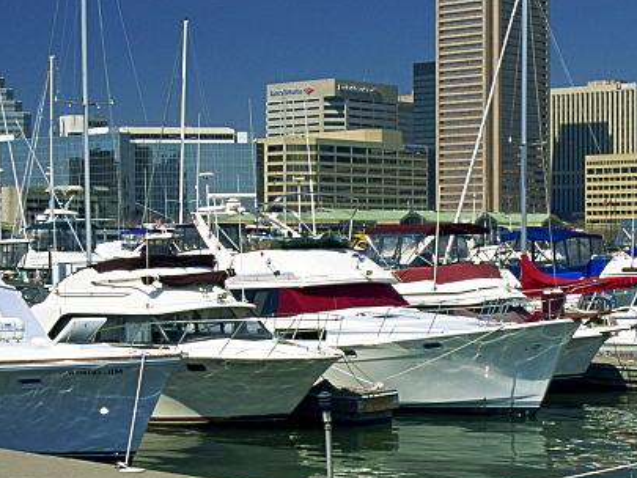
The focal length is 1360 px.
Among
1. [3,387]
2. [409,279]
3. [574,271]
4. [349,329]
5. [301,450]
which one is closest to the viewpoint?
[3,387]

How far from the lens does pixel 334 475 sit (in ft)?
65.8

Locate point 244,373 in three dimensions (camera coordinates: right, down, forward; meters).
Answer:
(-1.28, 2.36, 24.11)

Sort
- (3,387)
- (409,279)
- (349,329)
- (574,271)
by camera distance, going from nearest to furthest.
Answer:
(3,387)
(349,329)
(409,279)
(574,271)

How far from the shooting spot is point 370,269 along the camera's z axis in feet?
95.0

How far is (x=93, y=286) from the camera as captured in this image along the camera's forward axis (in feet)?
87.6

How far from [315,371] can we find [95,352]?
536 cm

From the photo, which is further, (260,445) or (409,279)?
(409,279)

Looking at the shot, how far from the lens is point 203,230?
1641 inches

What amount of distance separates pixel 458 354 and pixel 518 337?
3.94ft

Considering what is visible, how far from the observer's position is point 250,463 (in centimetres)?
2131

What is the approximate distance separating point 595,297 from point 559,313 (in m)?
6.10

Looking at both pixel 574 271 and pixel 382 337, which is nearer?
pixel 382 337

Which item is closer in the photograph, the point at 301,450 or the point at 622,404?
the point at 301,450

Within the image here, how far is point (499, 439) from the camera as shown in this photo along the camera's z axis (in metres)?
23.3

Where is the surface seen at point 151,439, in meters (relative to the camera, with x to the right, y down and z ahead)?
(-2.85, 3.46, 23.85)

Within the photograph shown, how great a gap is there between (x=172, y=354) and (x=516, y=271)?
27.5 metres

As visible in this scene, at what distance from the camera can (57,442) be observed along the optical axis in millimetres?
19723

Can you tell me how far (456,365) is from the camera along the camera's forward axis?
26.1 metres

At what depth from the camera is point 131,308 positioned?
25.6 metres

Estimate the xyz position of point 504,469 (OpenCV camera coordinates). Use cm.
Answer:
(276, 345, 2013)

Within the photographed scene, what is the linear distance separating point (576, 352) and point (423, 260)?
52.7ft

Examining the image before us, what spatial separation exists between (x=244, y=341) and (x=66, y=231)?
49170 mm
